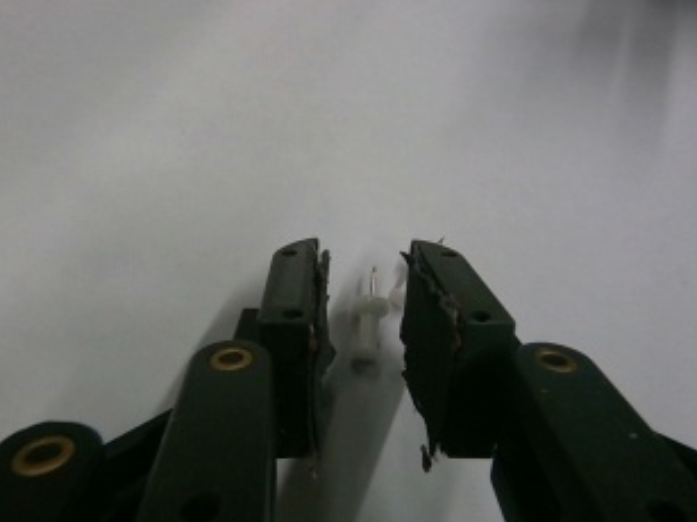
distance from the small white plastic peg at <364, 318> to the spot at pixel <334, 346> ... 0.009 metres.
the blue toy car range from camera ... Not found.
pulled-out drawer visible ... Nope.
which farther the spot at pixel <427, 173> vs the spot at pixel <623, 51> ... The spot at pixel <623, 51>.
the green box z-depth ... Not visible.
